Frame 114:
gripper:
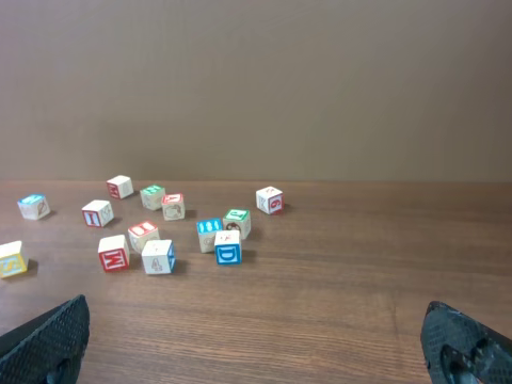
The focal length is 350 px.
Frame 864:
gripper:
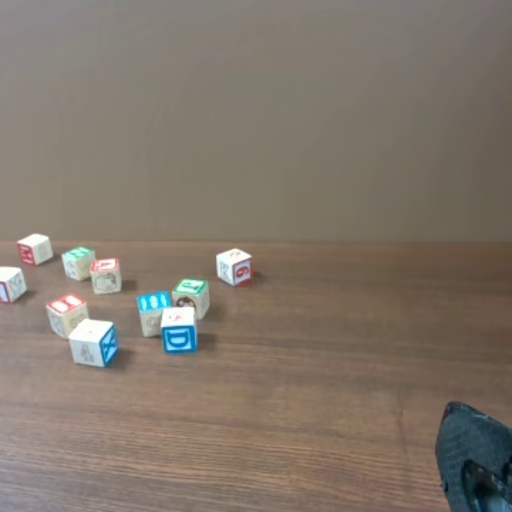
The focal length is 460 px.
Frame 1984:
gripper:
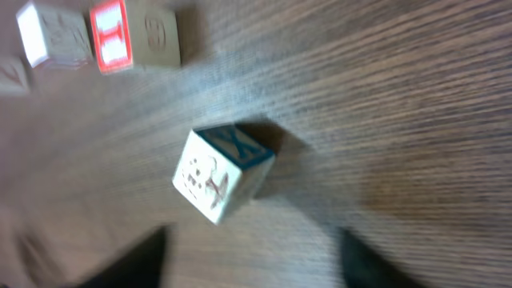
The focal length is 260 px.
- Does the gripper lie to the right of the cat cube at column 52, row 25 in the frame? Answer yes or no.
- yes
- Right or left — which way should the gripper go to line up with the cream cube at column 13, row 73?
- left
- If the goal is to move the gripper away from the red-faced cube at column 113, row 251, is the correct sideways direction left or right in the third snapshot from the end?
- right
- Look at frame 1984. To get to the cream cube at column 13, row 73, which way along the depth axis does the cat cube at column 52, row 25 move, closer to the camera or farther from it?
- farther
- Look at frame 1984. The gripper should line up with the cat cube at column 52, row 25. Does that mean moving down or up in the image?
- up
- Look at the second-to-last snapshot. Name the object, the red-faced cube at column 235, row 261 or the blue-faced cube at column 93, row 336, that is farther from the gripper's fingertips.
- the red-faced cube
